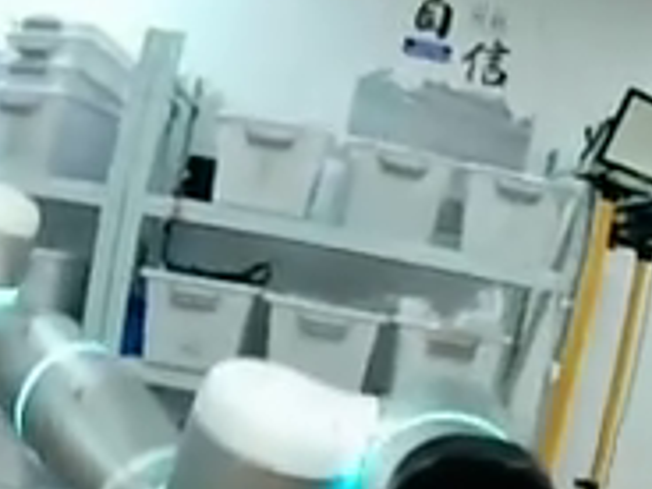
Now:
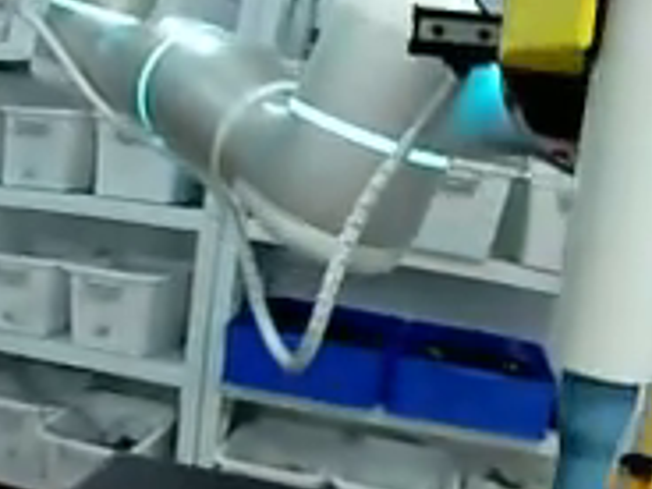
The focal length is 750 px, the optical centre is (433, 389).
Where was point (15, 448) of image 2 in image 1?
out of view
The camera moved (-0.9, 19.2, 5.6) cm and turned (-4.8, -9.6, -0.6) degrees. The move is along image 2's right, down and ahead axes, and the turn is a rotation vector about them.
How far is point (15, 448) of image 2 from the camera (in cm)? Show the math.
Match in image 1: out of view, so can't triangulate
Depth by eye ≈ 197.3 cm
